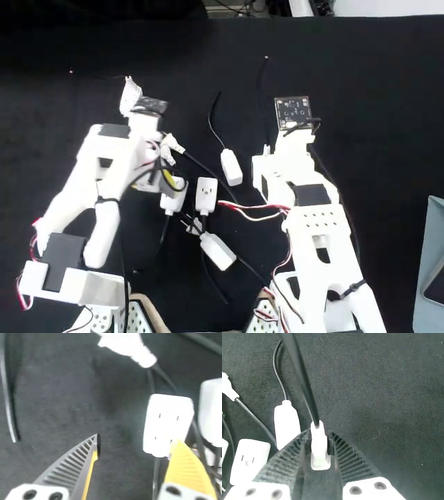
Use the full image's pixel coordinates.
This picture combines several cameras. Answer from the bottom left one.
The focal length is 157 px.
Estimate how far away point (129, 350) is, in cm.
11.0
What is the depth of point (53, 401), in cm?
13.4
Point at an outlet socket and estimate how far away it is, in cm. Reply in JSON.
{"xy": [166, 423], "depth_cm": 11.7}
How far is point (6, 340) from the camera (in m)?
0.115
